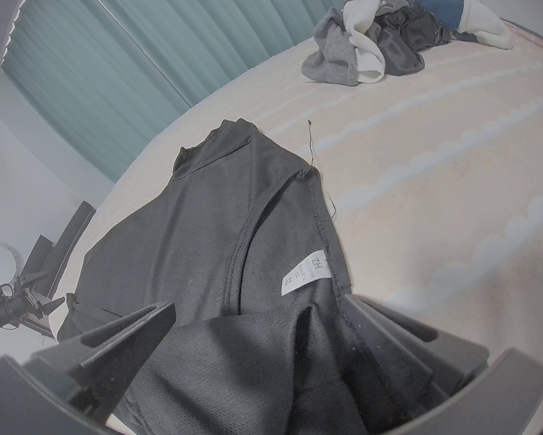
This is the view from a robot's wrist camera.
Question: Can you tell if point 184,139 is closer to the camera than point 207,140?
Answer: No

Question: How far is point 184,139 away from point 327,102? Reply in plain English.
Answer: I'd say 468 millimetres.

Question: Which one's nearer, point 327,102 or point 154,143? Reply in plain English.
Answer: It's point 327,102.

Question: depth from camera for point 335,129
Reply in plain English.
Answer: The camera is 181 millimetres from point 335,129.

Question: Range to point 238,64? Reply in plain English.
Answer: I'd say 1123 millimetres.

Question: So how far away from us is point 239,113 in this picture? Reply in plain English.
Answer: Looks like 380 millimetres.

